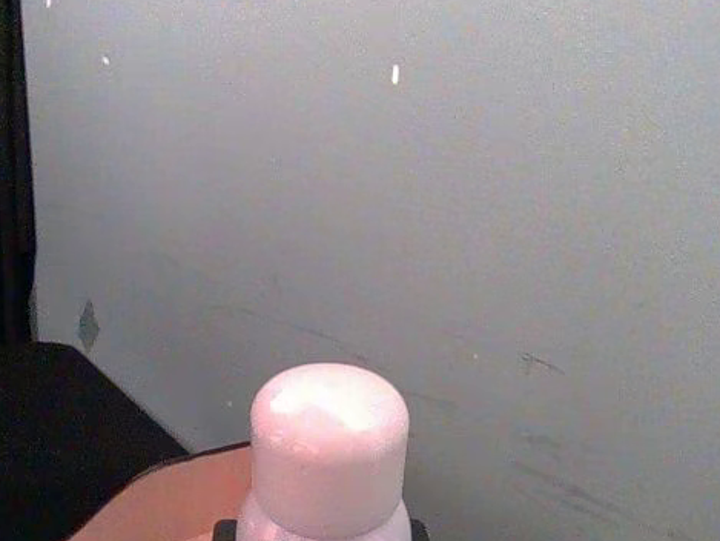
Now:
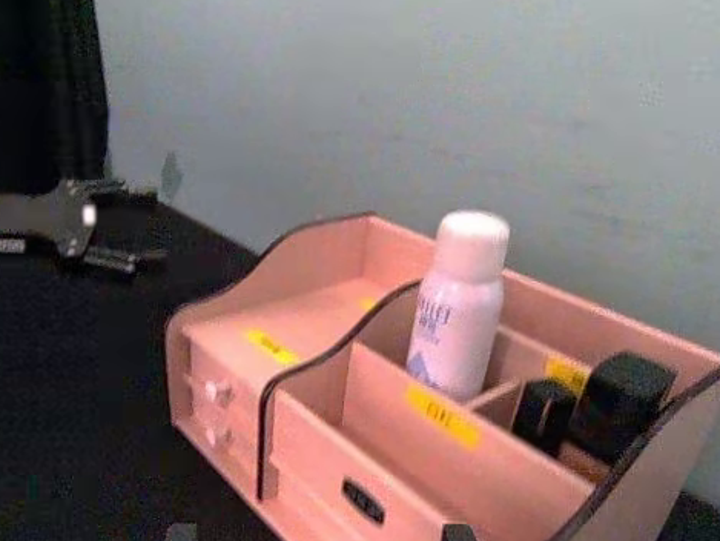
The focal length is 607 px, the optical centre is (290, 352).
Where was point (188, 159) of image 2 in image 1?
[104, 311]
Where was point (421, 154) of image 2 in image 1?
[339, 356]
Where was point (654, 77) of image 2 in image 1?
[618, 319]
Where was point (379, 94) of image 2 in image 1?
[295, 279]
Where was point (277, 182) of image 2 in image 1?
[188, 354]
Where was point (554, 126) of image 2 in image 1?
[494, 355]
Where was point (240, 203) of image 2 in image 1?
[151, 369]
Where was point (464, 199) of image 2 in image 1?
hidden
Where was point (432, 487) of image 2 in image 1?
out of view
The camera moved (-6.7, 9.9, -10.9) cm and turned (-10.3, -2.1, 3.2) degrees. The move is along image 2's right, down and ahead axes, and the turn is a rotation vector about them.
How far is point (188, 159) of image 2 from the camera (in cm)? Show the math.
In image 1: (104, 311)
Lens distortion: small
Corrected for the turn = (104, 311) rotated by (10.3, 2.1, -3.2) degrees = (118, 210)
Parallax in x = 118 - 188 = -70 px
Pixels from centre = 118 - 290 = -172 px
Depth = (focal length * move right - pixels from centre * move ahead) / parallax = (607 * (-6.7) - (-172) * (-10.9)) / (-70) = (-4066.9 - 1874.8) / (-70) = -5941.7 / (-70) = 84.9 cm
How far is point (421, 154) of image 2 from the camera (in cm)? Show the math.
In image 1: (339, 356)
Lens distortion: small
Corrected for the turn = (339, 356) rotated by (10.3, 2.1, -3.2) degrees = (360, 242)
Parallax in y = 242 - 154 = 88 px
Pixels from centre = 242 - 352 = -110 px
Depth = (focal length * move down - pixels from centre * move ahead) / parallax = (607 * 9.9 - (-110) * (-10.9)) / 88 = (6009.3 - 1199) / 88 = 4810.3 / 88 = 54.7 cm
